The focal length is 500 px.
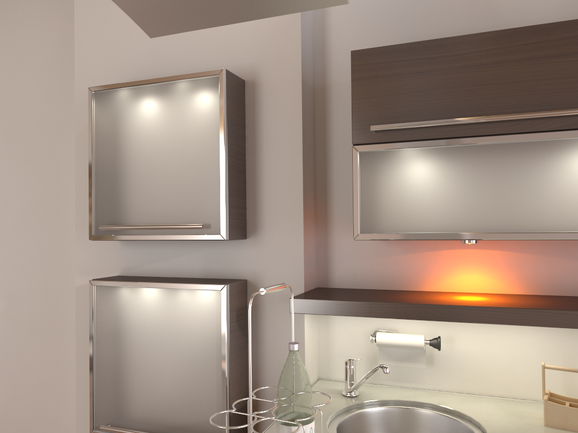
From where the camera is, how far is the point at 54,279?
7.89ft

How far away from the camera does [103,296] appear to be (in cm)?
191

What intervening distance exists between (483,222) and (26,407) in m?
2.30

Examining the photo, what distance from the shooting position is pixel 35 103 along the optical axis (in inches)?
97.1

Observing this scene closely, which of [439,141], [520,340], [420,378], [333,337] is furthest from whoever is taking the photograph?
[333,337]

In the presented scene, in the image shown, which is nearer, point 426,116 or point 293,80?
point 426,116

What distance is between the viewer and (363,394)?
5.73 ft

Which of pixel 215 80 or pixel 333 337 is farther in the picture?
pixel 333 337

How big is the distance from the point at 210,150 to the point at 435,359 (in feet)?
3.55

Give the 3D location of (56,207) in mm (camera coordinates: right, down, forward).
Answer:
(-1117, -42, 2407)

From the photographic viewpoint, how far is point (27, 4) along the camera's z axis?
249 centimetres

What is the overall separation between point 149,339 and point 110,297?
0.23 m

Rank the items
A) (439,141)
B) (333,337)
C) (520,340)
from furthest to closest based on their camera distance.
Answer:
(333,337) → (520,340) → (439,141)

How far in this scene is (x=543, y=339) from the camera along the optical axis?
1649 millimetres

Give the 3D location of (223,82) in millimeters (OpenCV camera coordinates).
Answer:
(-226, -466, 1734)

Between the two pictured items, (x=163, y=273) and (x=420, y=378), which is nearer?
(x=420, y=378)

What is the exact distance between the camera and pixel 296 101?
181 cm

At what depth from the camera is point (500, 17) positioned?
1.71 metres

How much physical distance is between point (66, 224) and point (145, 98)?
88 cm

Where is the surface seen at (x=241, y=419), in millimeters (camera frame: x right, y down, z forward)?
(-172, 732, 1806)

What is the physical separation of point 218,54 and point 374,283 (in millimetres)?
1057

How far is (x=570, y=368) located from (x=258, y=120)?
1.30 metres

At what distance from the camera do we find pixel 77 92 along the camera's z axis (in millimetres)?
2179
